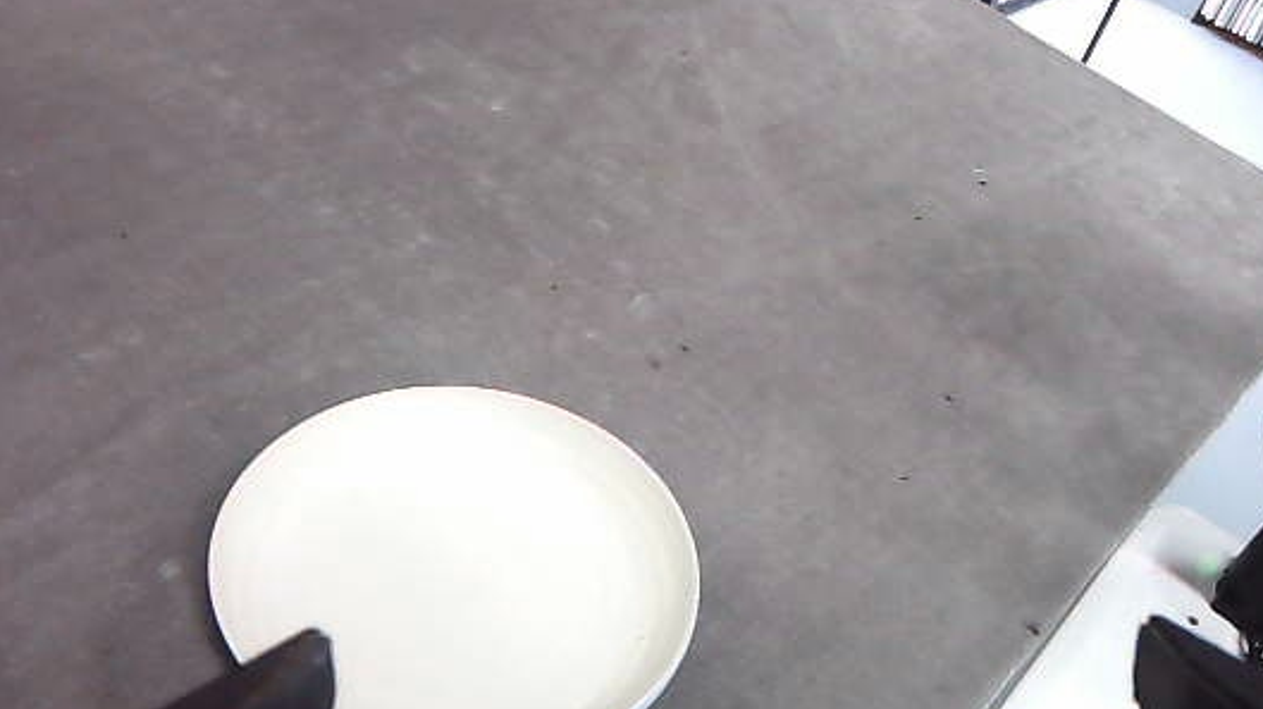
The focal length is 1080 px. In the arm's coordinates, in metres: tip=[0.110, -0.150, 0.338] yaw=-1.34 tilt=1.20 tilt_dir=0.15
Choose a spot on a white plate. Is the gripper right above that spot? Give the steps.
White plate: at (454, 578)
Going straight down, the gripper lands: below the picture
Error right in the picture ≈ -0.070 m
Error up in the picture ≈ 0.237 m
Picture right, in the arm's axes = (cos(yaw), sin(yaw)) = (cos(-1.34), sin(-1.34)) = (0.229, -0.973)
Picture up, in the arm's axes = (-sin(yaw), cos(yaw)) = (0.973, 0.229)
Move = error right × picture right + error up × picture up = -0.070 × (0.229, -0.973) + 0.237 × (0.973, 0.229) = (0.215, 0.122) m
Target = tip + move = (0.110, -0.150) + (0.215, 0.122) = (0.325, -0.028) m
Distance to move = √(0.215² + 0.122²) = 0.247 m
Lined up (within 0.02 m)? 0.247 ≥ 0.02, so no
